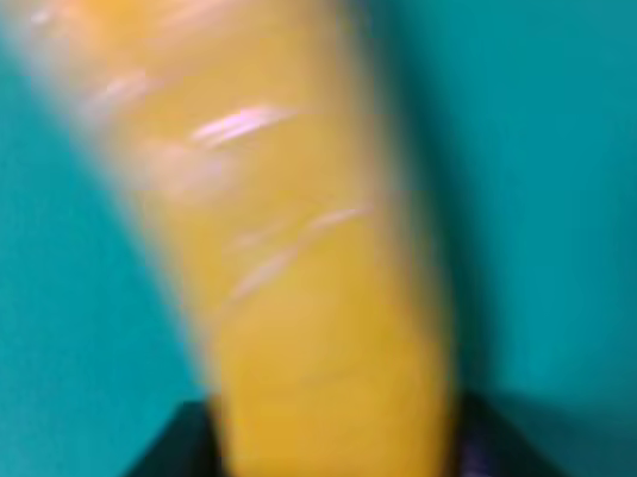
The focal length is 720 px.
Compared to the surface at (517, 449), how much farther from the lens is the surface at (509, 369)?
I'd say 3.2 cm.

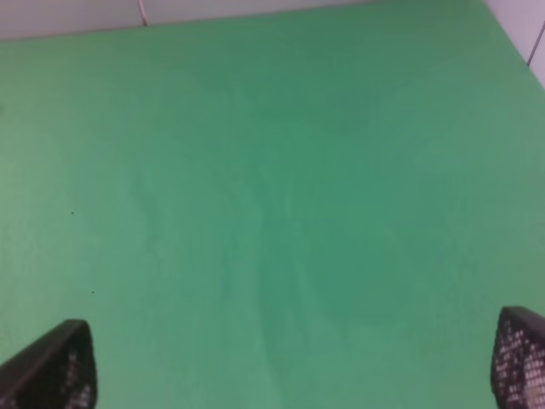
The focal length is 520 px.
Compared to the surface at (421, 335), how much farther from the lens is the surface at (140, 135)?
I'd say 14.2 cm.

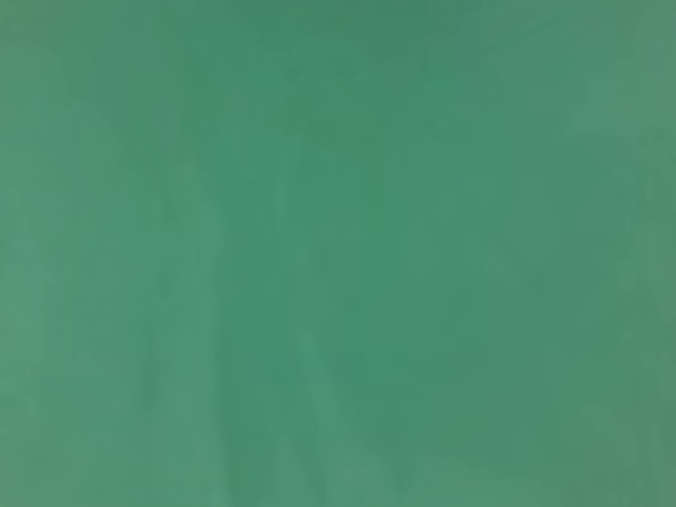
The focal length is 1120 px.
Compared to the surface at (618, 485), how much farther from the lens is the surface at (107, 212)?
I'd say 6.2 cm.

